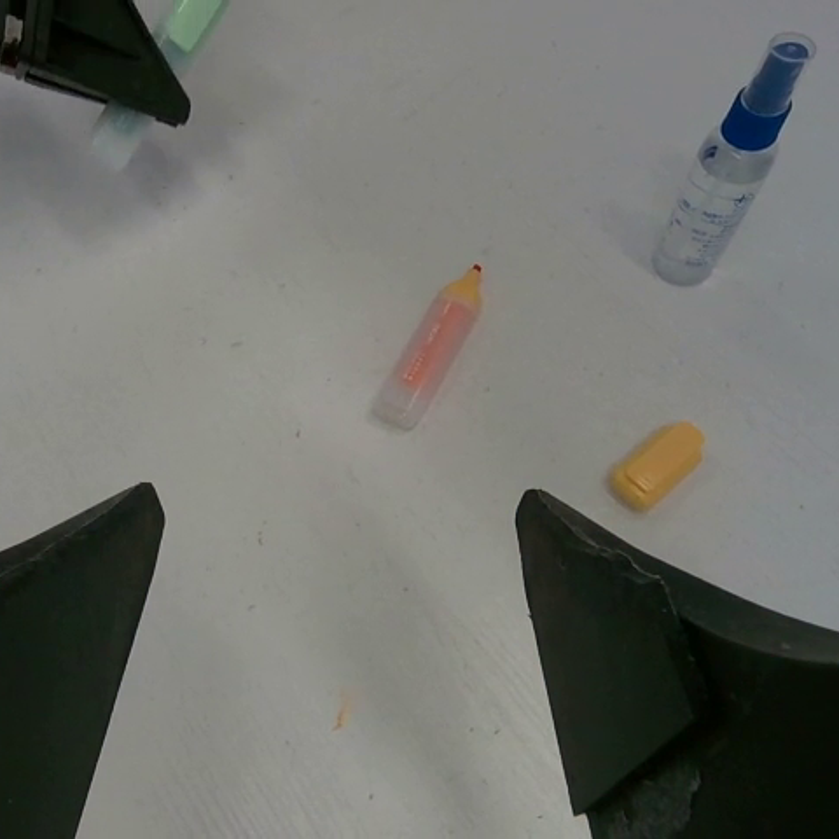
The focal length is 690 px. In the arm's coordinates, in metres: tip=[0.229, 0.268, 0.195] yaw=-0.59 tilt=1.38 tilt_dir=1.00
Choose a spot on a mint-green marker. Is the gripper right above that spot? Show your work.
Mint-green marker: at (184, 30)
Spot straight below the gripper: (388, 651)
Error right in the picture: about -0.099 m
Error up in the picture: about 0.300 m
Picture right, in the arm's axes = (cos(yaw), sin(yaw)) = (cos(-0.59), sin(-0.59)) = (0.831, -0.556)
Picture up, in the arm's axes = (-sin(yaw), cos(yaw)) = (0.556, 0.831)
Move = error right * picture right + error up * picture up = -0.099 * (0.831, -0.556) + 0.300 * (0.556, 0.831) = (0.085, 0.304) m
Target = tip + move = (0.229, 0.268) + (0.085, 0.304) = (0.314, 0.572) m
Length of the move = sqrt(0.085^2 + 0.304^2) = 0.316 m
Lined up (within 0.02 m)? 0.316 >= 0.02, so no
